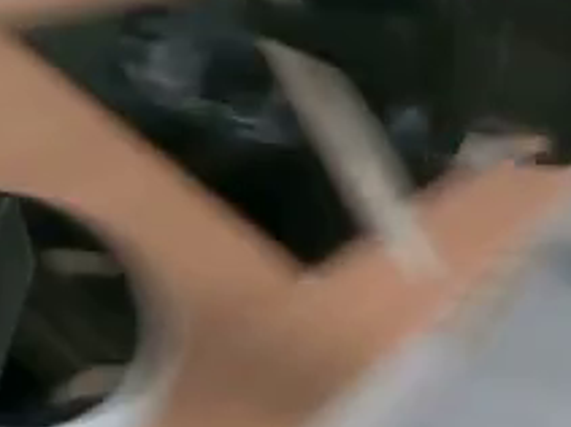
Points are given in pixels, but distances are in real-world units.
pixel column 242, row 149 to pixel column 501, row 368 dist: 1242mm
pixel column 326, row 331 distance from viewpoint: 733mm
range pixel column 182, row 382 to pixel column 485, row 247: 421mm
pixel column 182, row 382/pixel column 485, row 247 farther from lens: pixel column 485, row 247
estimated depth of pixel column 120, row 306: 393mm
